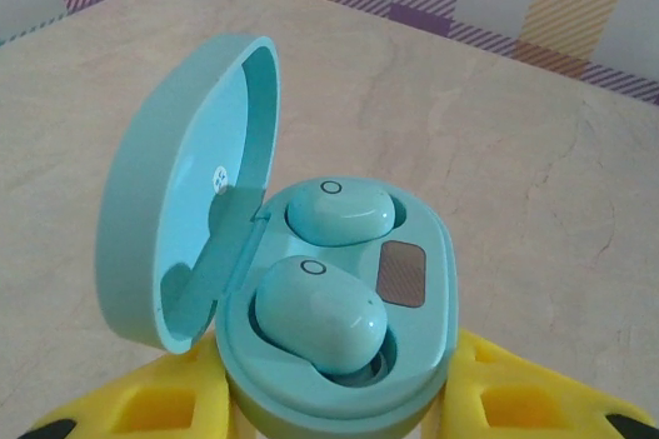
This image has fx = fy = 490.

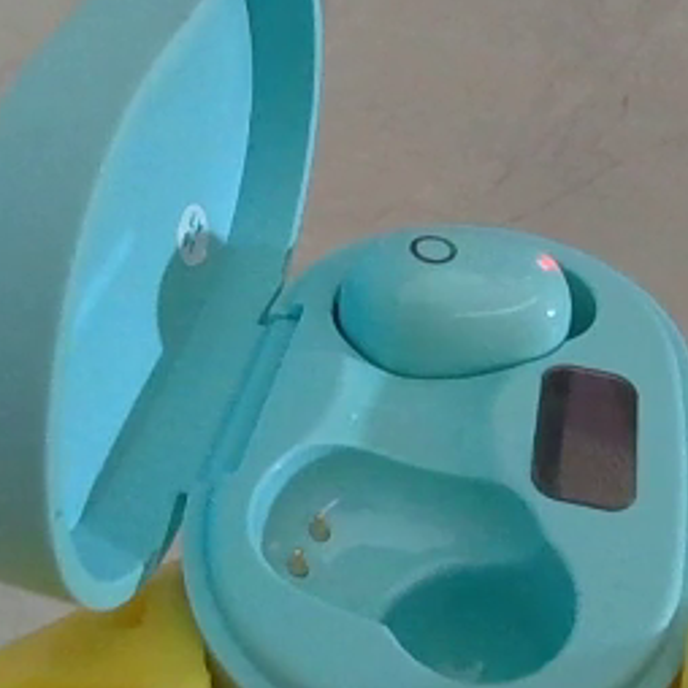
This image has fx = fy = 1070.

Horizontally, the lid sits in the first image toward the left.
